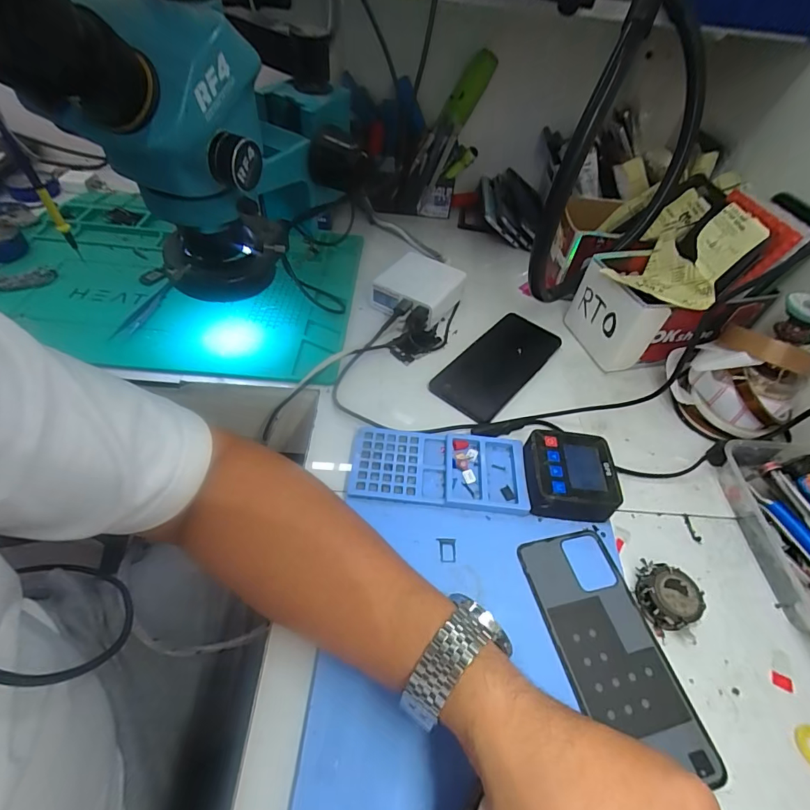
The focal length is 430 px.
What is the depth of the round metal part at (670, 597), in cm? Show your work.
Edge pixels: (659, 563), (659, 634)
Actual size across the line of sight: about 5.4 cm
Size in the image = 634 - 563 = 71 px
Depth = focal length * actual size / size in the image = 430 * 5.4 / 71 = 32.7 cm
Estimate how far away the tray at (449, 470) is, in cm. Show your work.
Edge pixels: (349, 460), (525, 477)
Actual size across the line of sight: about 15.3 cm
Size in the image = sqrt((525 - 349)^2 + (477 - 460)^2) = 177 px
Depth = focal length * actual size / size in the image = 430 * 15.3 / 177 = 37.2 cm
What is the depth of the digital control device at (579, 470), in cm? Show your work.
Edge pixels: (525, 475), (617, 475)
Actual size across the line of sight: about 7.9 cm
Size in the image = 617 - 525 = 92 px
Depth = focal length * actual size / size in the image = 430 * 7.9 / 92 = 36.9 cm
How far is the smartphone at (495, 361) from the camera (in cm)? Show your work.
Edge pixels: (534, 323), (453, 407)
Actual size across the line of sight: about 12.9 cm
Size in the image = sqrt((534 - 453)^2 + (407 - 323)^2) = 117 px
Depth = focal length * actual size / size in the image = 430 * 12.9 / 117 = 47.4 cm
